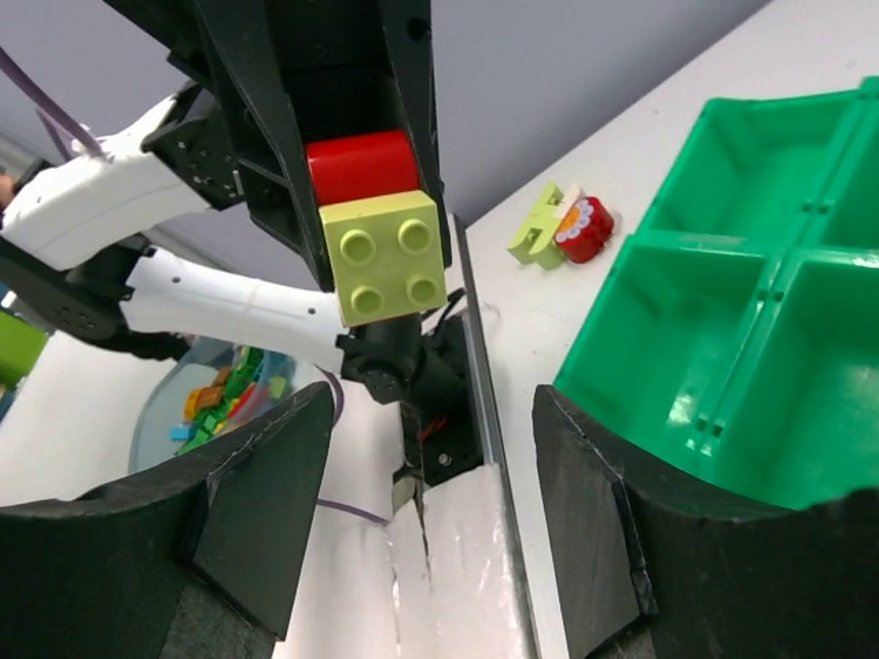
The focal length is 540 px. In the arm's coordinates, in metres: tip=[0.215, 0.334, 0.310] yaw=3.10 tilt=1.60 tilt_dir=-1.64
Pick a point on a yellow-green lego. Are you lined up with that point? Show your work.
Yellow-green lego: pixel (382, 239)
Going straight down, the gripper lands at: (756, 612)
Offset right in the picture ≈ 0.009 m (measured in the arm's xy plane; from this camera angle, the point appears left of the landing spot)
Offset up in the picture ≈ 0.029 m
Picture right, in the arm's axes = (cos(yaw), sin(yaw)) = (cos(3.10), sin(3.10)) = (-0.999, 0.042)
Picture up, in the arm's axes = (-sin(yaw), cos(yaw)) = (-0.042, -0.999)
Move = offset right × picture right + offset up × picture up = 0.009 × (-0.999, 0.042) + 0.029 × (-0.042, -0.999) = (-0.010, -0.029) m
New position = tip + move = (0.215, 0.334) + (-0.010, -0.029) = (0.205, 0.305) m
Distance to move = √((-0.010)² + (-0.029)²) = 0.031 m
Lined up (within 0.02 m)? 0.031 ≥ 0.02, so no
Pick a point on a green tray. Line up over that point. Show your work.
Green tray: pixel (718, 315)
Going straight down, the gripper lands at: (756, 612)
Offset right in the picture ≈ 0.048 m (measured in the arm's xy plane; from this camera angle, the point appears left of the landing spot)
Offset up in the picture ≈ 0.204 m
Picture right, in the arm's axes = (cos(yaw), sin(yaw)) = (cos(3.10), sin(3.10)) = (-0.999, 0.042)
Picture up, in the arm's axes = (-sin(yaw), cos(yaw)) = (-0.042, -0.999)
Move = offset right × picture right + offset up × picture up = 0.048 × (-0.999, 0.042) + 0.204 × (-0.042, -0.999) = (-0.057, -0.202) m
New position = tip + move = (0.215, 0.334) + (-0.057, -0.202) = (0.158, 0.132) m
Distance to move = √((-0.057)² + (-0.202)²) = 0.210 m
Lined up before the move (within 0.02 m)? 0.210 ≥ 0.02, so no
